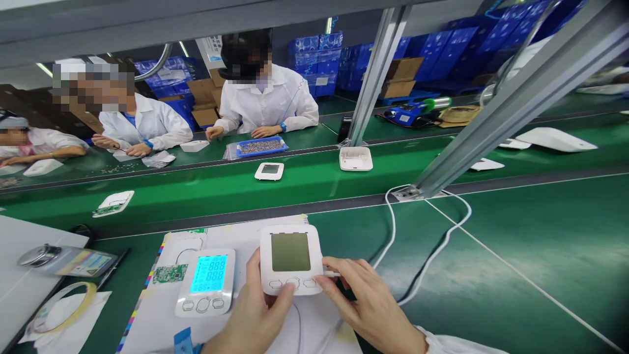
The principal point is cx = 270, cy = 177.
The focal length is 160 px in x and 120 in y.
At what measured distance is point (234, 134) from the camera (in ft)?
3.591

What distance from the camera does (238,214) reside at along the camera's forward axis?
41.2 cm

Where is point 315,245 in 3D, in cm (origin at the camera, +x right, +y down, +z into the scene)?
(7.1, 14.2, 24.8)

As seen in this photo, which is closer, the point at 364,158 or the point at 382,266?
the point at 382,266

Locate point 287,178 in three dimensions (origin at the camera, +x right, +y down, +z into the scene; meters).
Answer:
(0.056, 0.005, 0.539)

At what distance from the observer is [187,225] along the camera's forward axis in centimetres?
39.9

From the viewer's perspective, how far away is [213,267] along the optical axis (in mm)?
310

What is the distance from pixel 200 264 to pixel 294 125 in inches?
32.87

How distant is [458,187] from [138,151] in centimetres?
126.3

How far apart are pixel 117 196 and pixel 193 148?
40.0cm

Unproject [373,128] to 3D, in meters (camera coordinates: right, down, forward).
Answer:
(0.604, -0.384, 0.923)

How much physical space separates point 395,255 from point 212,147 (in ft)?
3.156

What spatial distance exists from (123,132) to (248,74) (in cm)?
86.7

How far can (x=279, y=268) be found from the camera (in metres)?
0.292

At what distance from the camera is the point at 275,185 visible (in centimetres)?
52.1

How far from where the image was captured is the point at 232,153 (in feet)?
2.310

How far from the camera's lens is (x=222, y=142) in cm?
99.9

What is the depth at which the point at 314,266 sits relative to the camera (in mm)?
238

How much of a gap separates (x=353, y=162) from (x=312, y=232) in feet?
1.369
